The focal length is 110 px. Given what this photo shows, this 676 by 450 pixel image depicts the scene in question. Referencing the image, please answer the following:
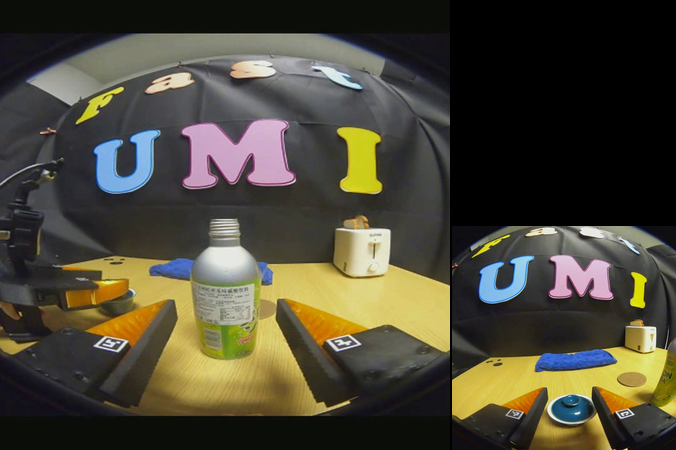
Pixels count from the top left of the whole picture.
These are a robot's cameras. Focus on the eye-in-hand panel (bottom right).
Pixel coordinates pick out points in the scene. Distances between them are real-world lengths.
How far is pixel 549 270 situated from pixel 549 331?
0.380m

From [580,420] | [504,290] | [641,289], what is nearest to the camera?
[580,420]

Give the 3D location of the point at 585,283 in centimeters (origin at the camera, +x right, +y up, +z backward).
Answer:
(10.8, 33.4, -47.4)

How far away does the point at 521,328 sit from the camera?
0.516m

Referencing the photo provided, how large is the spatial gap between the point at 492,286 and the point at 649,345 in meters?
0.939

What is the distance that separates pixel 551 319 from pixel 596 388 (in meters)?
0.454

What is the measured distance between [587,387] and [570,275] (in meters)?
0.565

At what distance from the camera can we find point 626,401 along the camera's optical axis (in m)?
0.081

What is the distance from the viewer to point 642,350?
1.500 feet

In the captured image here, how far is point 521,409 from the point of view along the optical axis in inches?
2.90

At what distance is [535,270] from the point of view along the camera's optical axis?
41.8 cm

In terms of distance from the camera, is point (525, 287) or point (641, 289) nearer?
point (525, 287)

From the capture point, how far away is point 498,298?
1.371 feet

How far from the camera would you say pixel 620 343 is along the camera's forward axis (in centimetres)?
64.1

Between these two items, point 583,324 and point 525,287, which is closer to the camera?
point 525,287

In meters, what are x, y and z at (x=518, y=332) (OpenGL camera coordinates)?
(-0.245, 0.036, -0.520)

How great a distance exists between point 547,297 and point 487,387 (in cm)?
51.4

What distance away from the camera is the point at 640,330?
0.466 metres

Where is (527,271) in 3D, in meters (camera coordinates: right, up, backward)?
(-0.191, 0.392, -0.412)

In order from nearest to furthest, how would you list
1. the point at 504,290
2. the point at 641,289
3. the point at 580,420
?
the point at 580,420 < the point at 504,290 < the point at 641,289

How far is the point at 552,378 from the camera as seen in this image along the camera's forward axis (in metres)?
0.337

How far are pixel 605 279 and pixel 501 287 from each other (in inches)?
22.49

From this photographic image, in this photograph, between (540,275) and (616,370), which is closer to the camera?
(616,370)
